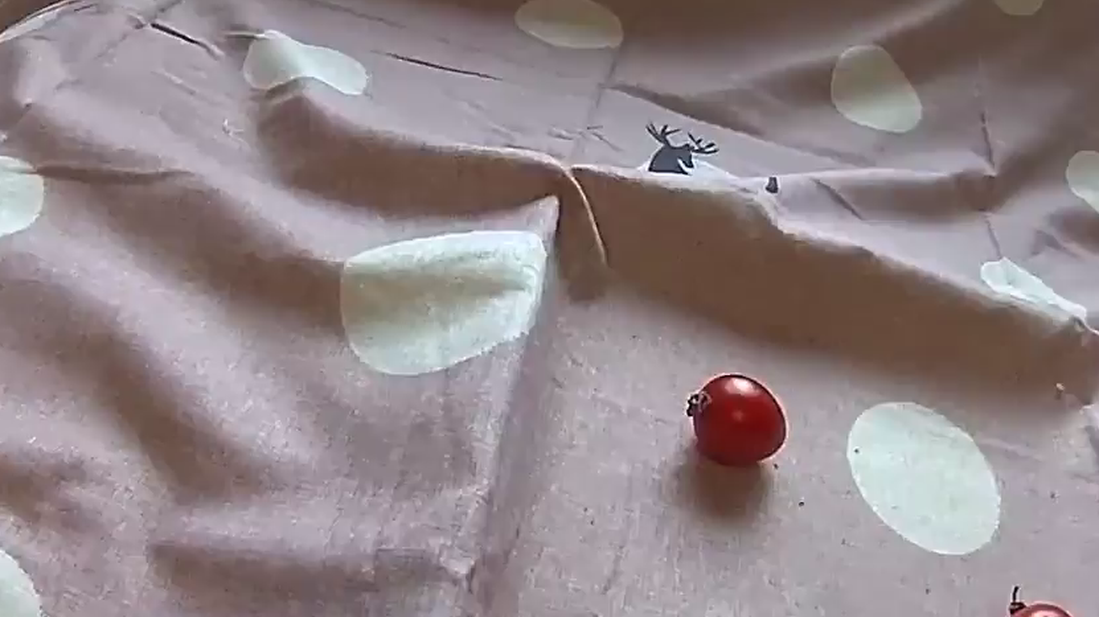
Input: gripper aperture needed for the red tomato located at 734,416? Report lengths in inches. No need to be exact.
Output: 1 in.
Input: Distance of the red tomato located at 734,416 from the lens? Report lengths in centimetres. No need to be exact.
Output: 25 cm.
